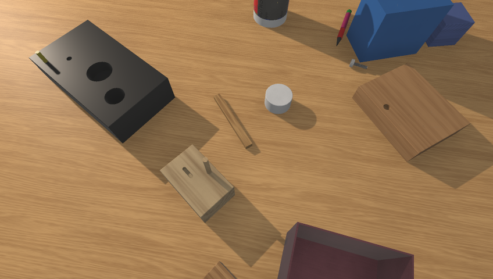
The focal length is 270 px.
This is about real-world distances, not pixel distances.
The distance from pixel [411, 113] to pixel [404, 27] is 0.123 meters.
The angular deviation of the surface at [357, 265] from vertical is 90°.
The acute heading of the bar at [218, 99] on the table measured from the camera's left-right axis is 60°.
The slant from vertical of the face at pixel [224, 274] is 90°.
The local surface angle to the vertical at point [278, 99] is 90°.
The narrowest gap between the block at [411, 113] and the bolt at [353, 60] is 0.030 meters.
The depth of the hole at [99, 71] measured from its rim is 0.017 meters.
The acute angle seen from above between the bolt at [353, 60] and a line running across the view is 23°.
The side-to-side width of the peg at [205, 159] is 0.006 meters.
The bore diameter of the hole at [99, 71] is 0.033 meters.
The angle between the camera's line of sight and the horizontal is 63°.
